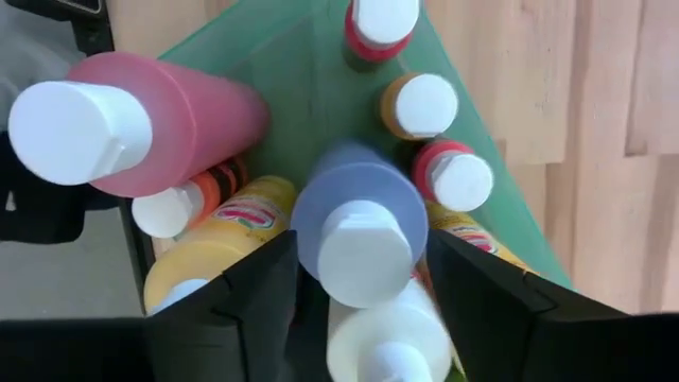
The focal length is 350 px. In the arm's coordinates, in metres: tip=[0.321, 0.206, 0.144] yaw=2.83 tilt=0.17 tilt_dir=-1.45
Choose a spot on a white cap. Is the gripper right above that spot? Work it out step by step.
White cap: pixel (81, 133)
Spot straight below the gripper: (371, 246)
Gap right in the picture ~ -0.077 m
Gap up in the picture ~ 0.036 m
Picture right, in the arm's axes = (cos(yaw), sin(yaw)) = (cos(2.83), sin(2.83)) = (-0.952, 0.307)
Picture up, in the arm's axes = (-sin(yaw), cos(yaw)) = (-0.307, -0.952)
Move = gap right * picture right + gap up * picture up = -0.077 * (-0.952, 0.307) + 0.036 * (-0.307, -0.952) = (0.062, -0.058) m
Target = tip + move = (0.321, 0.206) + (0.062, -0.058) = (0.383, 0.148) m
Distance to move = sqrt(0.062**2 + (-0.058)**2) = 0.085 m
Lined up (within 0.02 m)? 0.085 >= 0.02, so no
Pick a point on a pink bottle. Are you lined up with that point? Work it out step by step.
Pink bottle: pixel (125, 127)
Spot straight below the gripper: (371, 246)
Gap right in the picture ~ -0.071 m
Gap up in the picture ~ 0.037 m
Picture right, in the arm's axes = (cos(yaw), sin(yaw)) = (cos(2.83), sin(2.83)) = (-0.952, 0.307)
Picture up, in the arm's axes = (-sin(yaw), cos(yaw)) = (-0.307, -0.952)
Move = gap right * picture right + gap up * picture up = -0.071 * (-0.952, 0.307) + 0.037 * (-0.307, -0.952) = (0.056, -0.057) m
Target = tip + move = (0.321, 0.206) + (0.056, -0.057) = (0.377, 0.149) m
Distance to move = sqrt(0.056**2 + (-0.057)**2) = 0.080 m
Lined up (within 0.02 m)? 0.080 >= 0.02, so no
